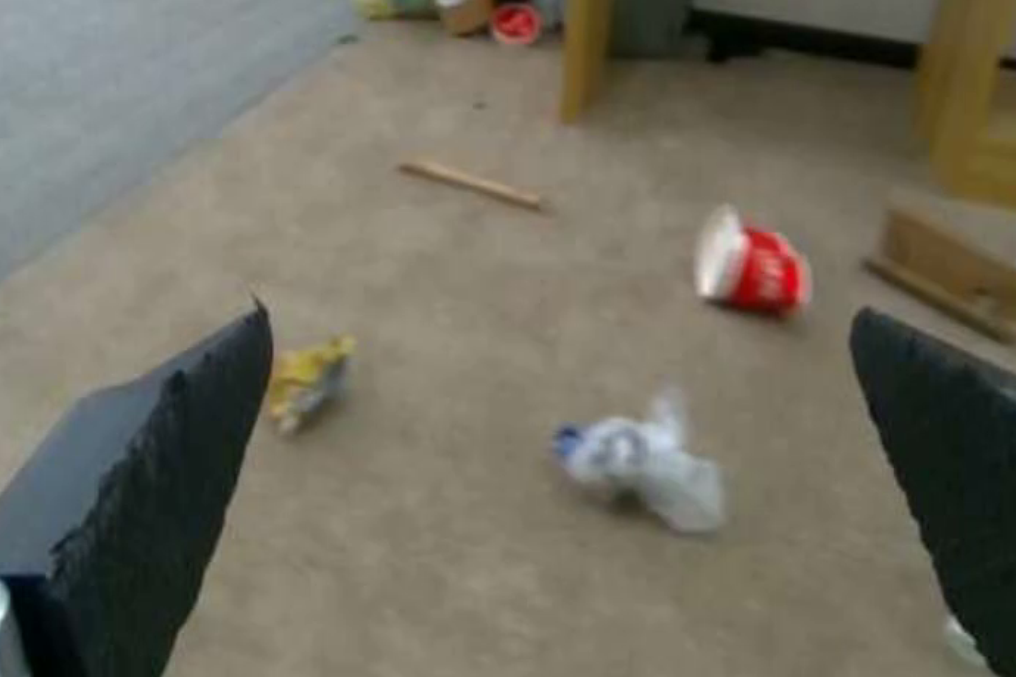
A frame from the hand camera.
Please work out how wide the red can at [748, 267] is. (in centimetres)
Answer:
It measures about 9.7 centimetres.
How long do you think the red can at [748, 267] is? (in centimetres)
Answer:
Roughly 14.4 centimetres.
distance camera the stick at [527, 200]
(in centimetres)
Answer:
I'd estimate 107.7 centimetres.
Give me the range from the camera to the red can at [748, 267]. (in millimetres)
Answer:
It's roughly 871 millimetres from the lens.
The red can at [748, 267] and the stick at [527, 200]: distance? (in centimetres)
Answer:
Estimated: 34.8 centimetres.
